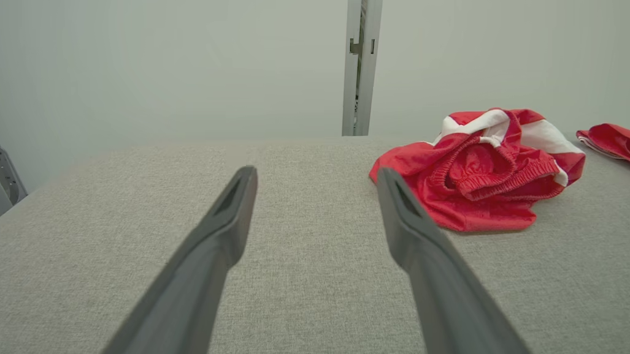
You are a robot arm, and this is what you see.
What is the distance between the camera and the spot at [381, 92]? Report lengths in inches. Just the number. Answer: 31.4
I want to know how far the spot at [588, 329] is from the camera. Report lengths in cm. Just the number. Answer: 22.8
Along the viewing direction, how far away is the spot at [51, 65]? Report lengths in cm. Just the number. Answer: 69.5
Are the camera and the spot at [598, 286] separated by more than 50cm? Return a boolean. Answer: false
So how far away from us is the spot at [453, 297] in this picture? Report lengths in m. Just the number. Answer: 0.064
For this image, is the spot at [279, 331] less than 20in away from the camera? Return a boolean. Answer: true
